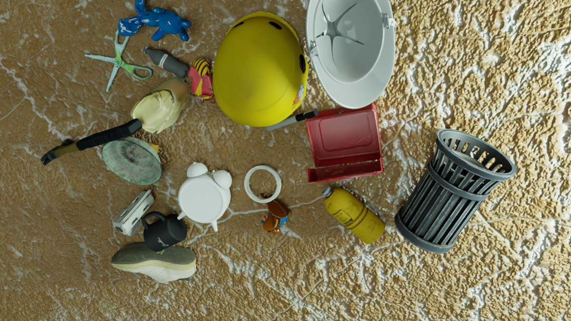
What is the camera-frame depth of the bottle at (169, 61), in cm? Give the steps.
Opposite edges: (144, 48), (187, 75)
True span across the view ≈ 11.5 cm
Span in the image = √((187 - 144)² + (75 - 48)²) = 51 px
Focal length ≈ 460 px
Distance = focal length × true span / span in the image = 460 × 11.5 / 51 = 103.7 cm
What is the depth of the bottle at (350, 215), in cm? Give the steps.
Opposite edges: (324, 189), (379, 237)
True span across the view ≈ 17.3 cm
Span in the image = √((379 - 324)² + (237 - 189)²) = 73 px
Distance = focal length × true span / span in the image = 460 × 17.3 / 73 = 109.0 cm
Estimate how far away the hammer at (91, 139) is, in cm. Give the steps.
Opposite edges: (40, 158), (141, 122)
True span across the view ≈ 25.1 cm
Span in the image = √((141 - 40)² + (158 - 122)²) = 107 px
Distance = focal length × true span / span in the image = 460 × 25.1 / 107 = 107.9 cm
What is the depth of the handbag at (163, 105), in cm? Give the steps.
Opposite edges: (141, 127), (188, 85)
True span across the view ≈ 14.3 cm
Span in the image = √((188 - 141)² + (127 - 85)²) = 63 px
Distance = focal length × true span / span in the image = 460 × 14.3 / 63 = 104.4 cm
